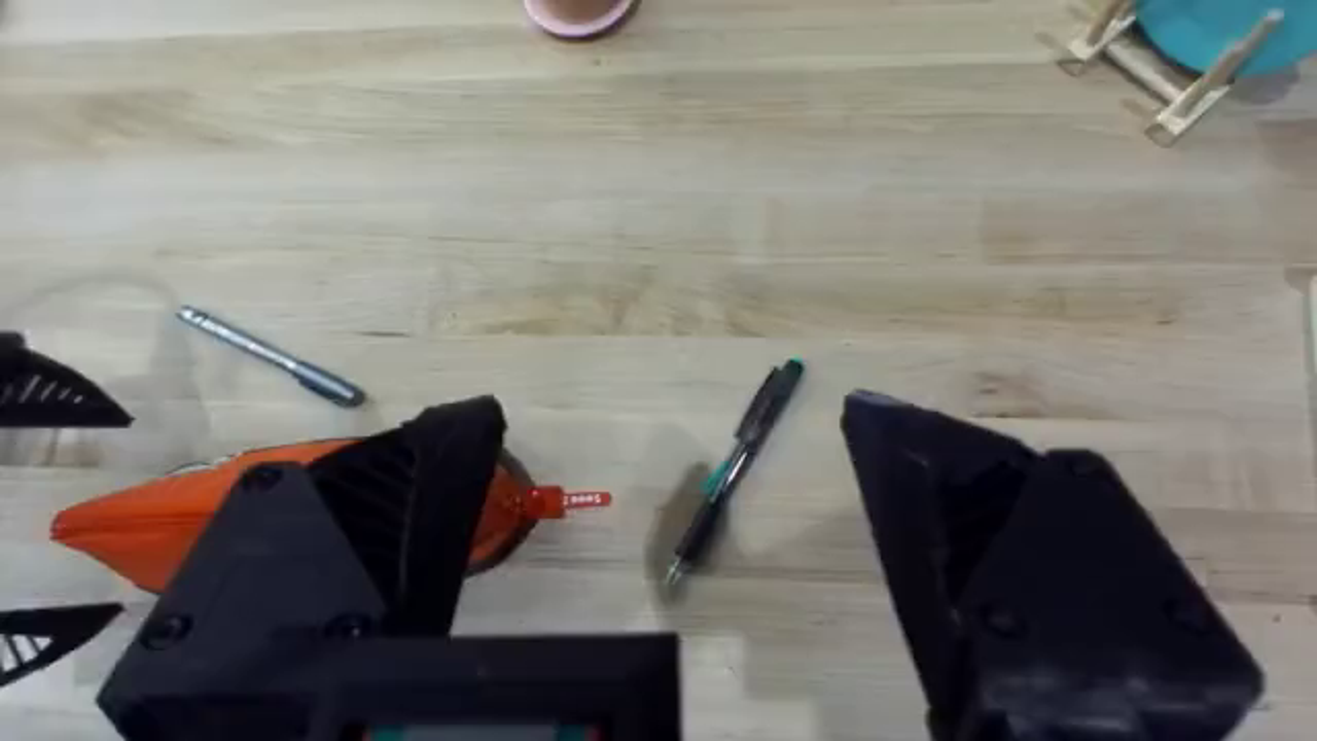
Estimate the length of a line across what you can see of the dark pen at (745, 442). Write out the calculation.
Physical span: about 14.0 cm
Edge pixels: (669, 585), (790, 360)
Span in pixels = sqrt((790 - 669)^2 + (585 - 360)^2) = 255 px
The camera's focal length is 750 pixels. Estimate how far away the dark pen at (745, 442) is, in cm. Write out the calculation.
Distance = focal length * physical span / span in pixels = 750 * 14.0 / 255 = 41.2 cm
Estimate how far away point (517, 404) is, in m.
0.45
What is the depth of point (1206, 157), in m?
0.43
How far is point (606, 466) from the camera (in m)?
0.43
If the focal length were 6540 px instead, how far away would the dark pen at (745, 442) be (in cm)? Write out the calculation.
Distance = focal length * physical span / span in pixels = 6540 * 14.0 / 255 = 359.1 cm
